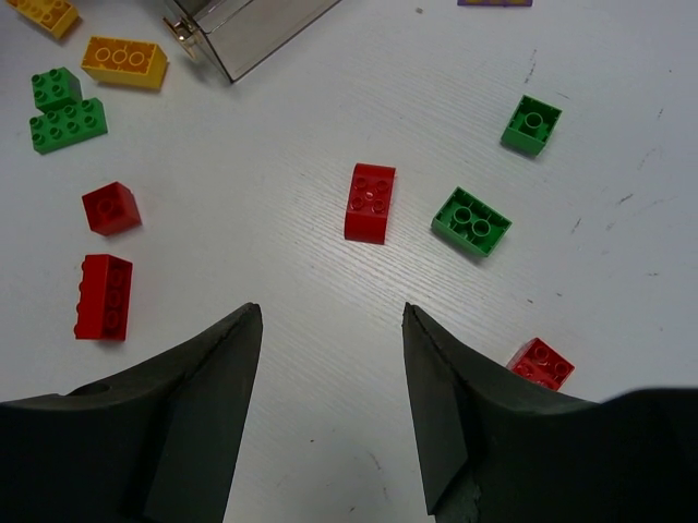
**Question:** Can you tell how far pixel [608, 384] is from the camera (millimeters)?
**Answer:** Approx. 300mm

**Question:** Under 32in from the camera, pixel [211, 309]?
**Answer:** Yes

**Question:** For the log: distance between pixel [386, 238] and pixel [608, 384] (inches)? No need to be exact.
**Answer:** Approx. 7in

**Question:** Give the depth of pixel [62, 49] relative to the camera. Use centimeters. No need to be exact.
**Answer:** Approx. 40cm

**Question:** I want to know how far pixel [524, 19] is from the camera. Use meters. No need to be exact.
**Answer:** Approx. 0.36m

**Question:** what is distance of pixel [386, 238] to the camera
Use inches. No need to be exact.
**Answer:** Approx. 13in

